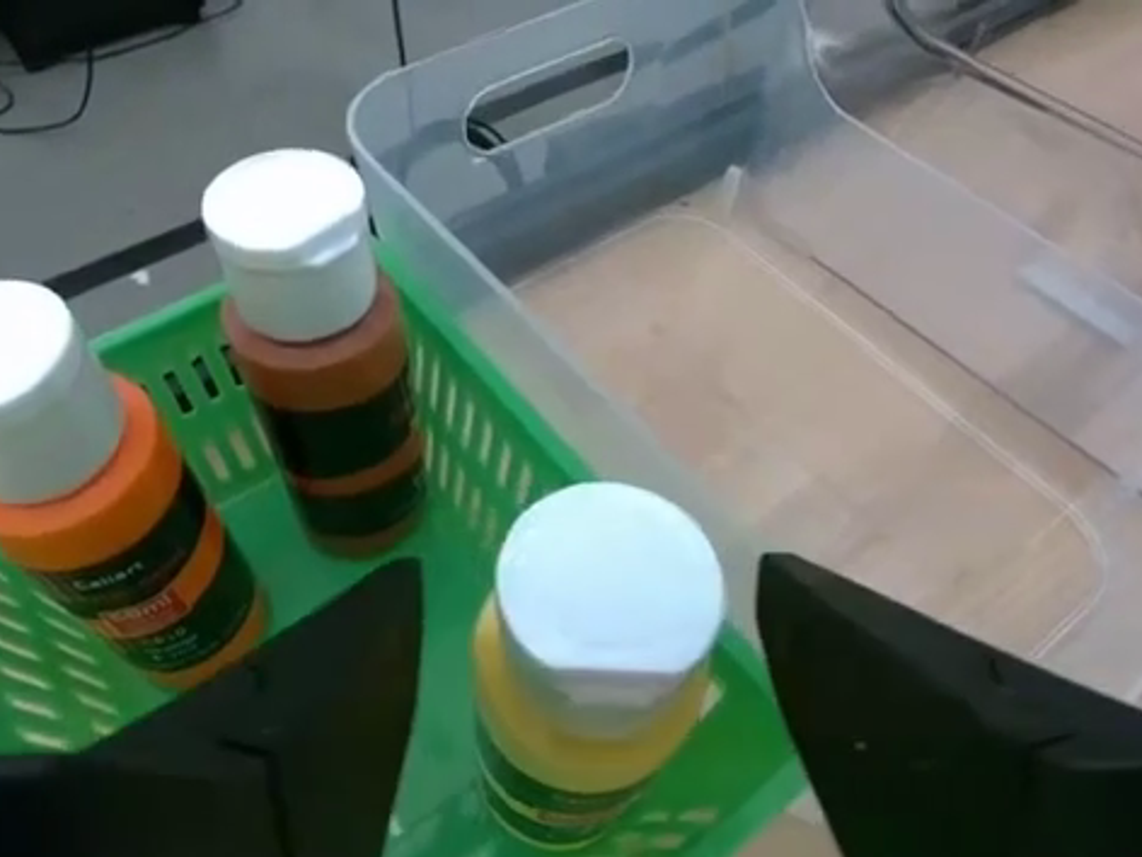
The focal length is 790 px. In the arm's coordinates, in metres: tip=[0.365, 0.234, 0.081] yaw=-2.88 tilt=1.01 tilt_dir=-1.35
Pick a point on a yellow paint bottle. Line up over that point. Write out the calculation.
Yellow paint bottle: pixel (606, 608)
Going straight down, the gripper lands at: (584, 580)
Error right in the image ~ 0.000 m
Error up in the image ~ -0.011 m
Image right, in the arm's axes = (cos(yaw), sin(yaw)) = (cos(-2.88), sin(-2.88)) = (-0.966, -0.259)
Image up, in the arm's axes = (-sin(yaw), cos(yaw)) = (0.259, -0.966)
Move = error right * image right + error up * image up = 0.000 * (-0.966, -0.259) + (-0.011) * (0.259, -0.966) = (-0.003, 0.011) m
Target = tip + move = (0.365, 0.234) + (-0.003, 0.011) = (0.362, 0.245) m
Length of the move = sqrt((-0.003)**2 + 0.011**2) = 0.011 m
Lined up already (within 0.02 m)? 0.011 < 0.02, so yes
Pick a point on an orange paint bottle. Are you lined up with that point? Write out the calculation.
Orange paint bottle: pixel (73, 485)
Going straight down, the gripper lands at: (584, 580)
Error right in the image ~ -0.078 m
Error up in the image ~ 0.018 m
Image right, in the arm's axes = (cos(yaw), sin(yaw)) = (cos(-2.88), sin(-2.88)) = (-0.966, -0.259)
Image up, in the arm's axes = (-sin(yaw), cos(yaw)) = (0.259, -0.966)
Move = error right * image right + error up * image up = -0.078 * (-0.966, -0.259) + 0.018 * (0.259, -0.966) = (0.080, 0.003) m
Target = tip + move = (0.365, 0.234) + (0.080, 0.003) = (0.445, 0.237) m
Length of the move = sqrt(0.080**2 + 0.003**2) = 0.080 m
Lined up (within 0.02 m)? 0.080 >= 0.02, so no
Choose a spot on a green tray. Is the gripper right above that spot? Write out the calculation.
Green tray: pixel (39, 691)
Going straight down, the gripper lands at: (584, 580)
Error right in the image ~ -0.097 m
Error up in the image ~ 0.001 m
Image right, in the arm's axes = (cos(yaw), sin(yaw)) = (cos(-2.88), sin(-2.88)) = (-0.966, -0.259)
Image up, in the arm's axes = (-sin(yaw), cos(yaw)) = (0.259, -0.966)
Move = error right * image right + error up * image up = -0.097 * (-0.966, -0.259) + 0.001 * (0.259, -0.966) = (0.094, 0.024) m
Target = tip + move = (0.365, 0.234) + (0.094, 0.024) = (0.459, 0.258) m
Length of the move = sqrt(0.094**2 + 0.024**2) = 0.097 m
Lined up (within 0.02 m)? 0.097 >= 0.02, so no
